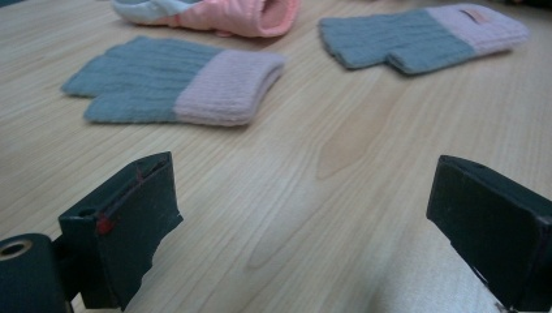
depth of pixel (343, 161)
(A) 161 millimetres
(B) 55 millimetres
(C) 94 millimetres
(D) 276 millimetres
A
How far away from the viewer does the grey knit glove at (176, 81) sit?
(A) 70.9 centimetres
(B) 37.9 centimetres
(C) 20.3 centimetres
C
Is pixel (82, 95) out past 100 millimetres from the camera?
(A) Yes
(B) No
A
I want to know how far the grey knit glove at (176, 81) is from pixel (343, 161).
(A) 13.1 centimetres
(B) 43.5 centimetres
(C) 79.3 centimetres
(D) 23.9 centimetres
A
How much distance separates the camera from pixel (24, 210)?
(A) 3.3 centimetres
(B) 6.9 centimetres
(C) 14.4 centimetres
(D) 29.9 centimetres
C
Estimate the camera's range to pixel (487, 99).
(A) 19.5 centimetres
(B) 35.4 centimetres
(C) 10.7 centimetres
A
